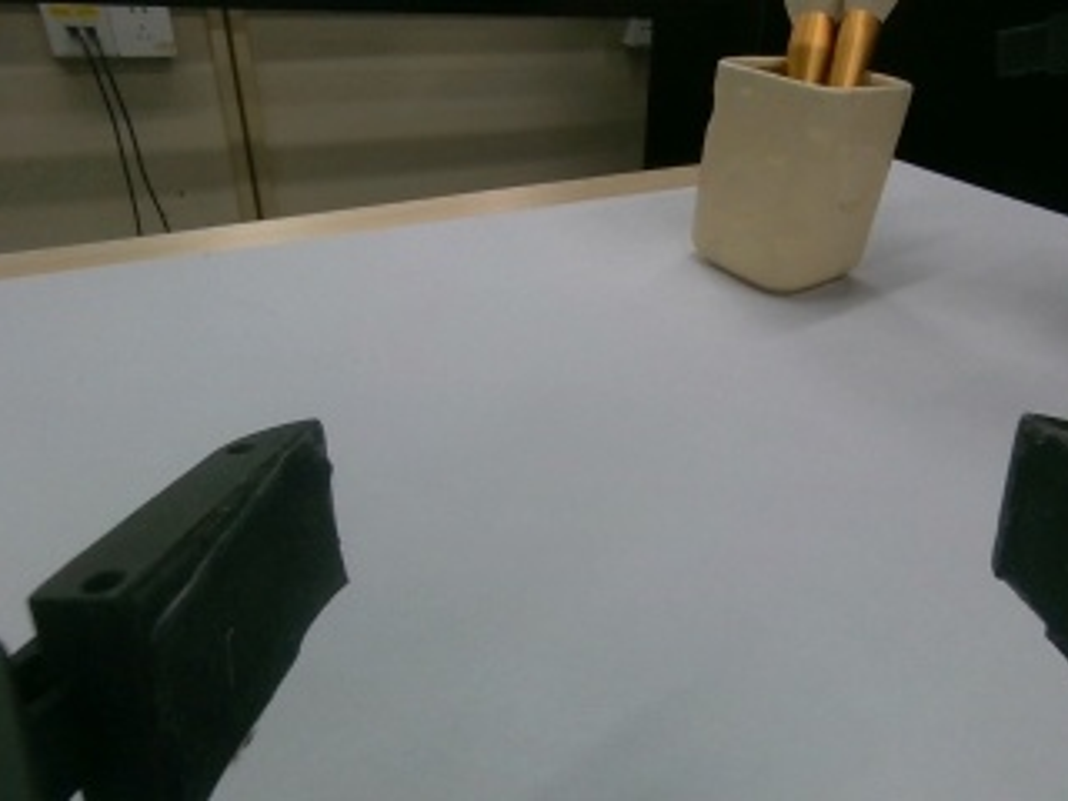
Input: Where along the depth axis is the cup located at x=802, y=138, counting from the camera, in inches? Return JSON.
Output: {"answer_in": 13.6}
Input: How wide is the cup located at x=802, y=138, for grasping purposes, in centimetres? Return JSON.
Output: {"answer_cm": 9.4}
